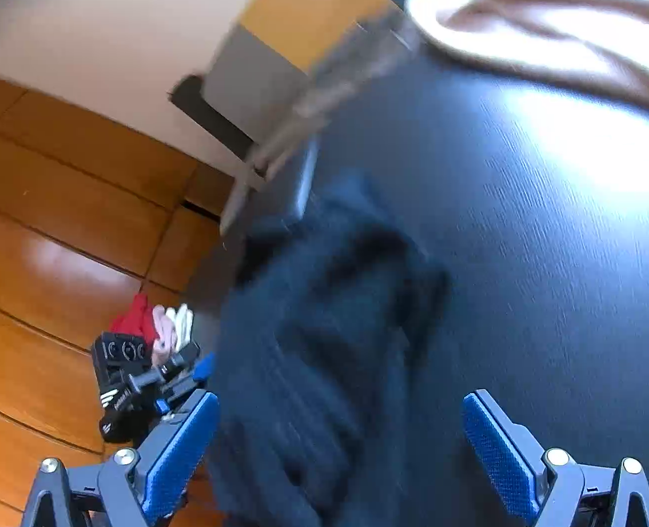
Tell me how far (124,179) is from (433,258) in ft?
5.25

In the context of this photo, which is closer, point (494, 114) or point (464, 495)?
point (464, 495)

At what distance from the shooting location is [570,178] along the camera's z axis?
12.2 centimetres

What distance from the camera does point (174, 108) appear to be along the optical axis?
1.32 m

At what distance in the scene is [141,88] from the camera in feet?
3.86

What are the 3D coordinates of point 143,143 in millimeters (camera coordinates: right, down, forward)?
(-1015, -704, 1407)

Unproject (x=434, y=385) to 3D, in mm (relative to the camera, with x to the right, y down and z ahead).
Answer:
(58, 64, 145)

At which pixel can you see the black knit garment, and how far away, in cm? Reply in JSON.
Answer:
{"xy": [325, 360], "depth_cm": 17.2}

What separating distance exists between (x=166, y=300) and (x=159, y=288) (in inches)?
2.63

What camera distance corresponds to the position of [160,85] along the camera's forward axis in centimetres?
118.2

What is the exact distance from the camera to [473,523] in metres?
0.09

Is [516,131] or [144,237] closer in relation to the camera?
[516,131]

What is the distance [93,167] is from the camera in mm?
1169

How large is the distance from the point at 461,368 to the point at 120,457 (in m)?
0.15

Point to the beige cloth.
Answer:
(563, 33)

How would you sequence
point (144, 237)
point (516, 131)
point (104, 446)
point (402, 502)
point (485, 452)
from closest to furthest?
1. point (485, 452)
2. point (402, 502)
3. point (516, 131)
4. point (104, 446)
5. point (144, 237)

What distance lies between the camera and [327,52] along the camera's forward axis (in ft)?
2.66

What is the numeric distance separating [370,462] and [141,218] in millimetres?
1494

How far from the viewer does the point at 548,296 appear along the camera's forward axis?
11.4 cm
